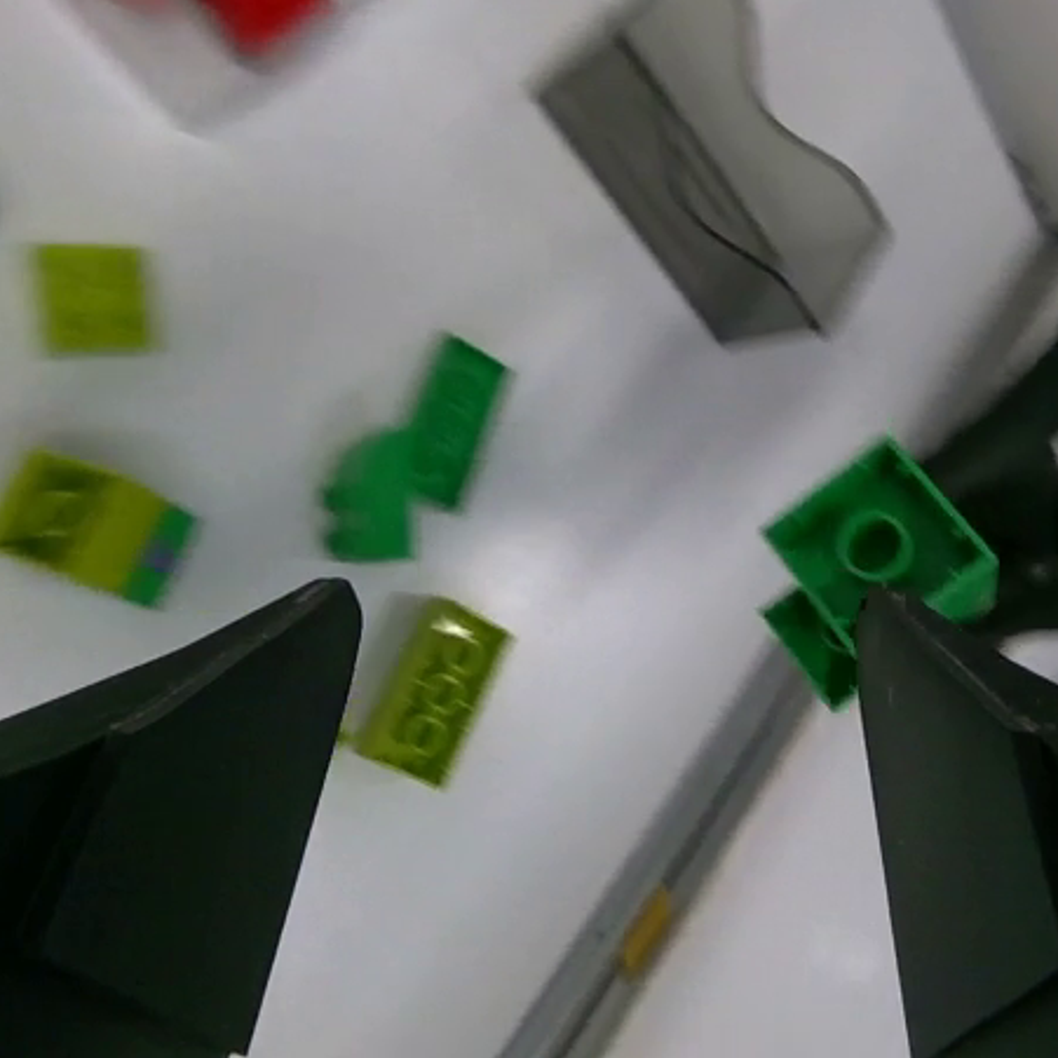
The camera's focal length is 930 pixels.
Operator: If the green lego seen at (418,730) is nudged a bit to the right in the camera view, does the horizontal gap between it and the green square brick seen at (90,287) shrink?
Options: yes | no
Robot: no
Operator: If a tracker's offset is estimated x minus true x (rightward positive), and it put the estimate on the green lego seen at (418,730) when the truth was the green square brick seen at (90,287), is the offset positive or negative?
Options: positive | negative
Robot: positive
